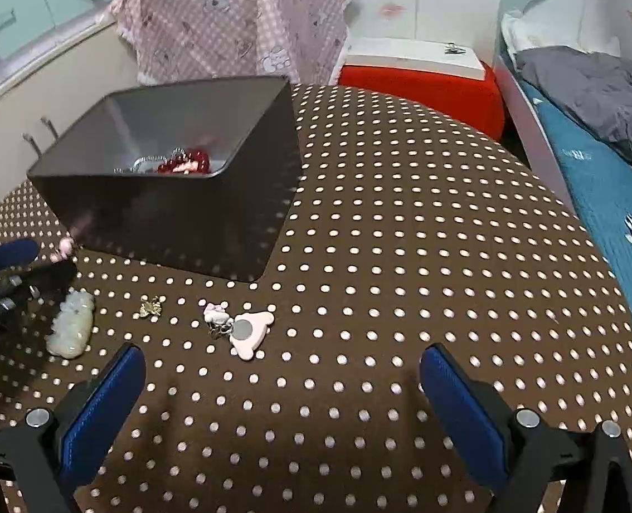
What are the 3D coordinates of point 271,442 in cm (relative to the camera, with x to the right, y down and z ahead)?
(-1.6, 7.4, 12.2)

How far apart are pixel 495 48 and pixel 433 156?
150.3 cm

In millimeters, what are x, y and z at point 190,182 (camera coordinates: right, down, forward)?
(-47, -28, 122)

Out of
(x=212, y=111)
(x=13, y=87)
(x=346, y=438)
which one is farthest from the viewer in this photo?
(x=13, y=87)

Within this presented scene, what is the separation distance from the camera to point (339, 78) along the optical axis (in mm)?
1216

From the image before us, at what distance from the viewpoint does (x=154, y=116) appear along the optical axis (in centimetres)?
20.9

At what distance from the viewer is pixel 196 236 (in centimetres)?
15.0

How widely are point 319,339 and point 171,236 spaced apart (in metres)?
0.084

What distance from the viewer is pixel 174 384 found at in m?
0.138

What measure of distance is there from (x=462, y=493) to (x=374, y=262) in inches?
4.62

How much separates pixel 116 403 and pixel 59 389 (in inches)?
3.79

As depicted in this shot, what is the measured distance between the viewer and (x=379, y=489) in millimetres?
107

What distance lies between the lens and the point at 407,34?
128.0 cm

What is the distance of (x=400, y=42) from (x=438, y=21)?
0.703ft

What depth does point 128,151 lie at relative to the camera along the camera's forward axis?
231mm

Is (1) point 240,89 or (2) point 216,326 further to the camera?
(1) point 240,89

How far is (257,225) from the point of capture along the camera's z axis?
0.160 meters

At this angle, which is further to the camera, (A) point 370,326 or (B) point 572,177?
(B) point 572,177

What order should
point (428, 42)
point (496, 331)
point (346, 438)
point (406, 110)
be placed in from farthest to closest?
point (428, 42) → point (406, 110) → point (496, 331) → point (346, 438)

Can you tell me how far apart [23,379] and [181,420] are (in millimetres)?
109

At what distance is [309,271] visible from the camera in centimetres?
17.2

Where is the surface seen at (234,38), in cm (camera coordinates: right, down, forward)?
(-20.7, -59.6, 78.2)
